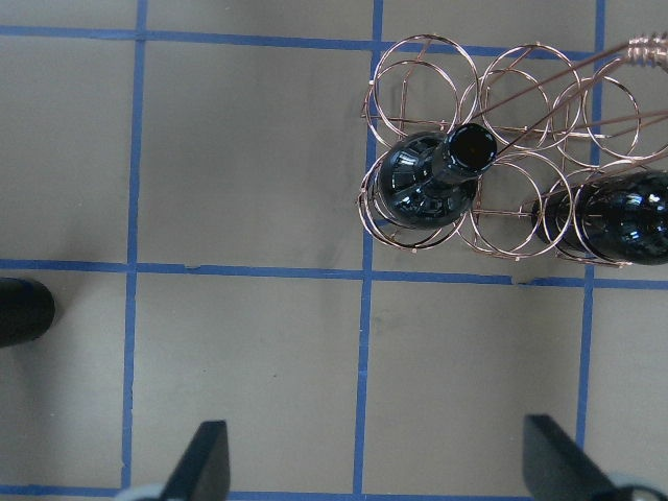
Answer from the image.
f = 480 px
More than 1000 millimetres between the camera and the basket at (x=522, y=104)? nope
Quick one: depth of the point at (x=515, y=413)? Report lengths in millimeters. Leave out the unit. 516
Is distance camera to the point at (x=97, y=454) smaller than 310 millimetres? nope
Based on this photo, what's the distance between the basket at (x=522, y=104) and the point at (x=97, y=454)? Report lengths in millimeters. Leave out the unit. 580
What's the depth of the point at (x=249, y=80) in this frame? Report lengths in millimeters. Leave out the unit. 498
